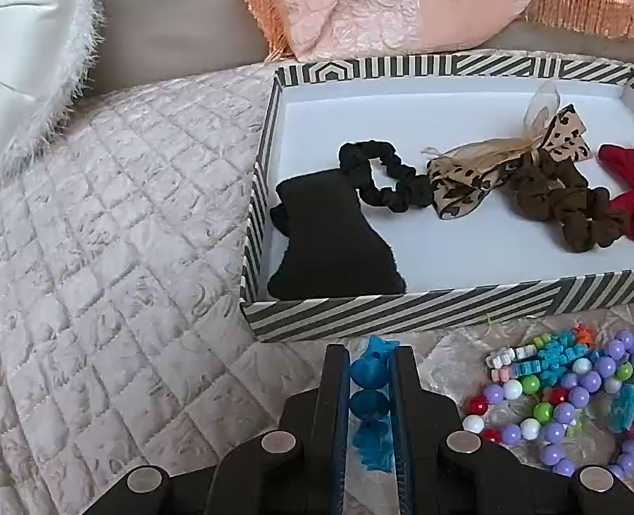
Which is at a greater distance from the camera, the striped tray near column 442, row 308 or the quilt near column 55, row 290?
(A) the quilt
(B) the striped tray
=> A
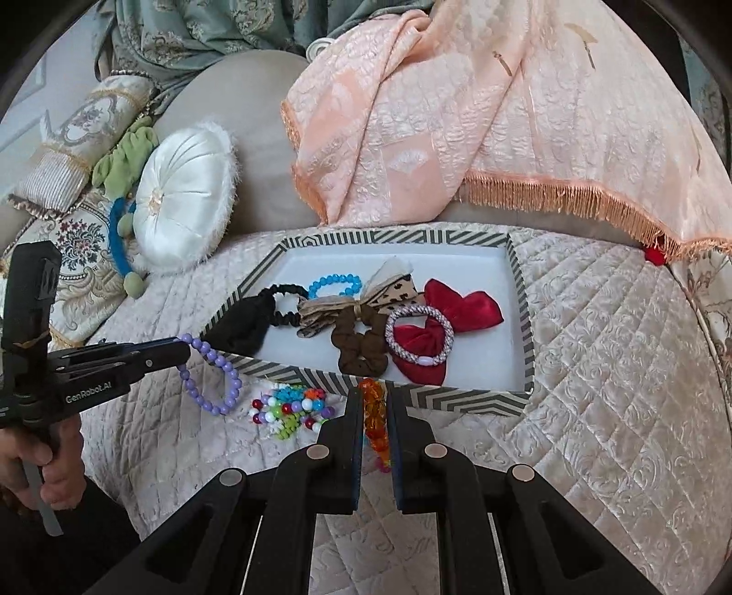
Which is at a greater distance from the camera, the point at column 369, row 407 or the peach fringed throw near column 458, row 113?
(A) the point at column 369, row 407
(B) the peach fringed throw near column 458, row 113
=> B
